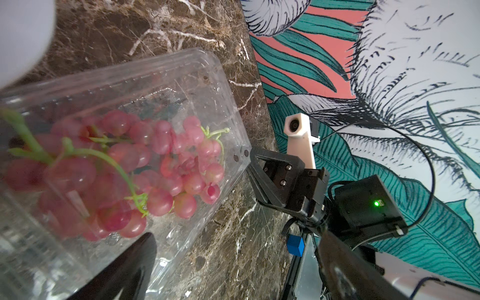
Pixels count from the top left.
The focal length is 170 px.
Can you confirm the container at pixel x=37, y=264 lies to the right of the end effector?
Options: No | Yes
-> No
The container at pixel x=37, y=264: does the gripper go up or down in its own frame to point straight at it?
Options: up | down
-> down
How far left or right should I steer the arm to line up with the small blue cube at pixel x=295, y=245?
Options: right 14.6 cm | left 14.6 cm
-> right 14.6 cm
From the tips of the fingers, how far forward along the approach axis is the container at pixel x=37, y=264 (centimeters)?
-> 0.6 cm
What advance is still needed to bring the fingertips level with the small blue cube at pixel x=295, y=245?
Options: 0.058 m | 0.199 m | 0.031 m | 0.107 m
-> 0.199 m
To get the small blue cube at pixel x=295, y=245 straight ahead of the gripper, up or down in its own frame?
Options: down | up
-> down
